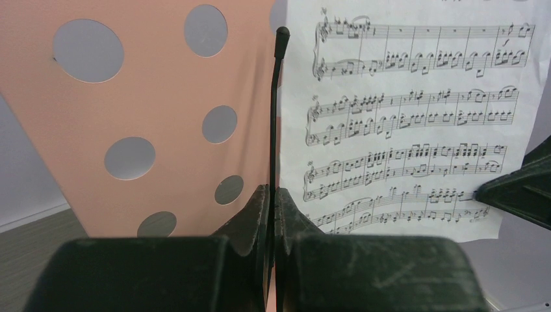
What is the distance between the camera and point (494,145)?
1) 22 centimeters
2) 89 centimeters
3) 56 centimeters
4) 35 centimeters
1

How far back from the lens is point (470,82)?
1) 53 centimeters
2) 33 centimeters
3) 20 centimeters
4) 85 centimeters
3

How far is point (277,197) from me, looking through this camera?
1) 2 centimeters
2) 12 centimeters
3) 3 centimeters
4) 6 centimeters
2

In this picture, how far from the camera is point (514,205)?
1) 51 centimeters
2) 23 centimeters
2

